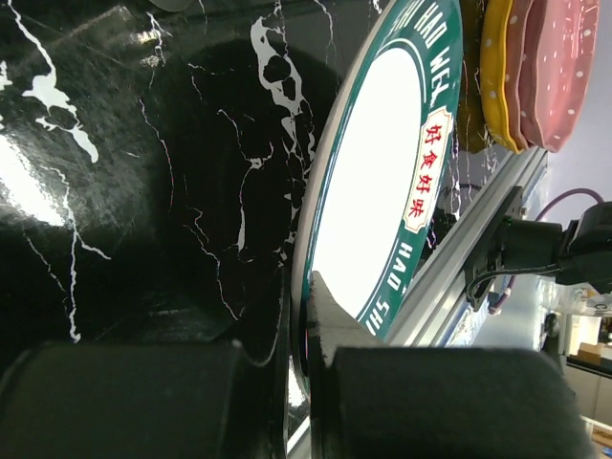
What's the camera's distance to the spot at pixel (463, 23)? That's 0.318 meters.
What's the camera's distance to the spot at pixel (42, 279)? That's 0.110 meters.
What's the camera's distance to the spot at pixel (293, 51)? That's 0.174 meters.
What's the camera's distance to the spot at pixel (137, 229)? That's 0.129 meters.
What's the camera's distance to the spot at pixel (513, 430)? That's 0.030 meters.
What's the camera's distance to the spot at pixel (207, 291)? That's 0.154 meters.
